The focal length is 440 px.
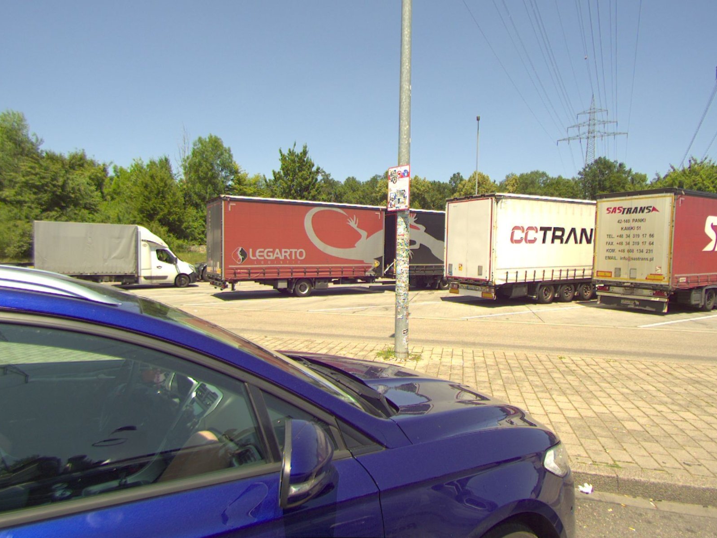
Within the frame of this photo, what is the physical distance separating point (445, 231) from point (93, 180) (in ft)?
130

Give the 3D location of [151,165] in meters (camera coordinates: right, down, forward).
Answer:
(-20.62, -9.93, 43.31)

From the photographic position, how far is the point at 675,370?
6.11 meters

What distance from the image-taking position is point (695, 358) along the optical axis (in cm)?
743

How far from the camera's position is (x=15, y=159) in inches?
1564

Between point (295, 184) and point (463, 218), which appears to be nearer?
point (463, 218)

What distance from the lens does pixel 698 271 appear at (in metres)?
15.8

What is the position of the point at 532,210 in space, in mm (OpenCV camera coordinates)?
(6623, -2131, 17097)

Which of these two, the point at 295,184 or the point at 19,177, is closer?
the point at 19,177

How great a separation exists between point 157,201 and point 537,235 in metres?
30.0

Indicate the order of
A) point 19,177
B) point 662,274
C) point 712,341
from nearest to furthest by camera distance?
point 712,341 → point 662,274 → point 19,177

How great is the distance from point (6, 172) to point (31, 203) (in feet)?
14.7

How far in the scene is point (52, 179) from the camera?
114 feet

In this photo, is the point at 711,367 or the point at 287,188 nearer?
the point at 711,367

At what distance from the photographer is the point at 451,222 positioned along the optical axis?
17.6 m

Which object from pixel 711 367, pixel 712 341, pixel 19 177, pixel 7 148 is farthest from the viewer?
pixel 7 148

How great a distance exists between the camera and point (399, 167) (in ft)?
21.4

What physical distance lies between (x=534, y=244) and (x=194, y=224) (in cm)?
3153

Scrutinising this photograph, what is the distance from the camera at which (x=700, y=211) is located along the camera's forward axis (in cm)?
1563

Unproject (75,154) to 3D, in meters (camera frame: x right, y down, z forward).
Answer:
(-28.27, -10.90, 43.09)

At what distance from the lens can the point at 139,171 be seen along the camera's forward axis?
41.3 metres

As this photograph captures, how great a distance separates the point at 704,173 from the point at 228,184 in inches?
1643

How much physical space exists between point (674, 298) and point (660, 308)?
4.12 meters
